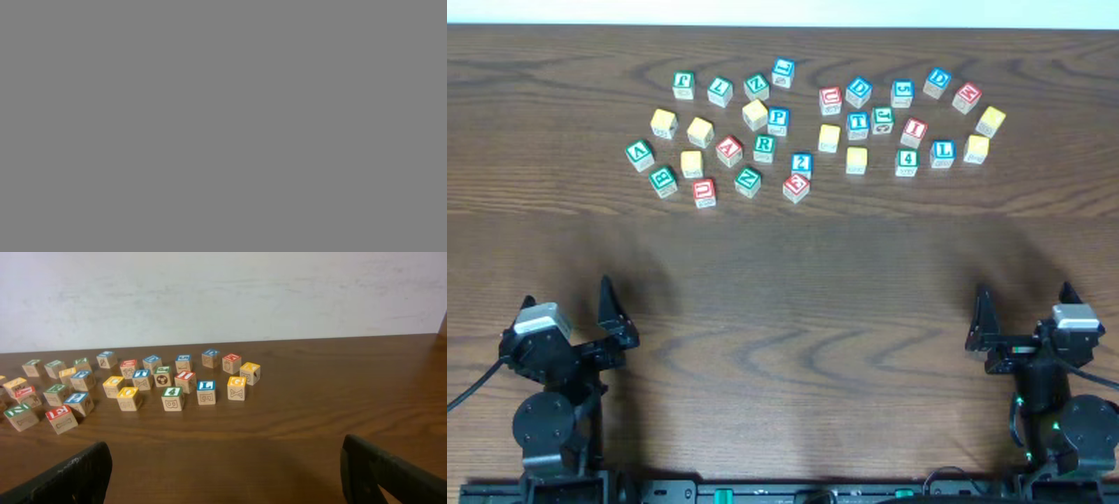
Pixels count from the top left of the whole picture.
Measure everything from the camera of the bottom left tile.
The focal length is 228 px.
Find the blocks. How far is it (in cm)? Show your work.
Pixel: (172, 395)
Edges: (172, 387), (172, 411)
Size in pixels = 411 - 387 = 24 px
Real size: about 4.0 cm
Distance = focal length * real size / size in pixels = 228 * 4.0 / 24 = 38.0 cm
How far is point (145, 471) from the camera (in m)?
0.287
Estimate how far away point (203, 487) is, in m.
0.264
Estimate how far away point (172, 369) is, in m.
0.509
